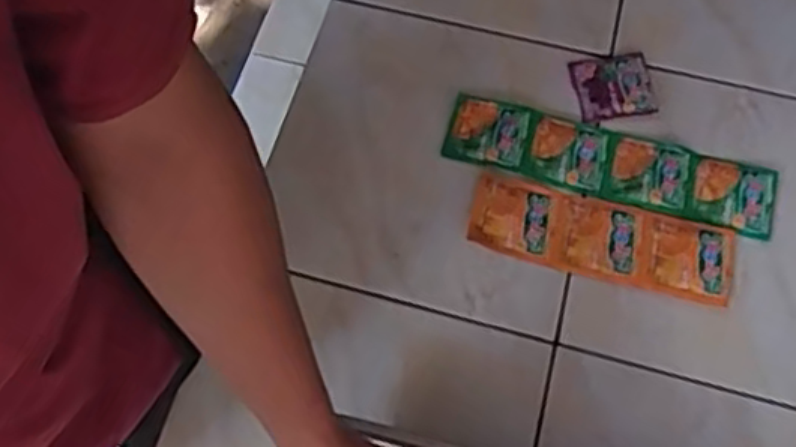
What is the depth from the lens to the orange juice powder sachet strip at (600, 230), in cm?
76.2
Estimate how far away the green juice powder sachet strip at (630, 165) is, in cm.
79.8
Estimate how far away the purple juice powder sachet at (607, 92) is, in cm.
83.8
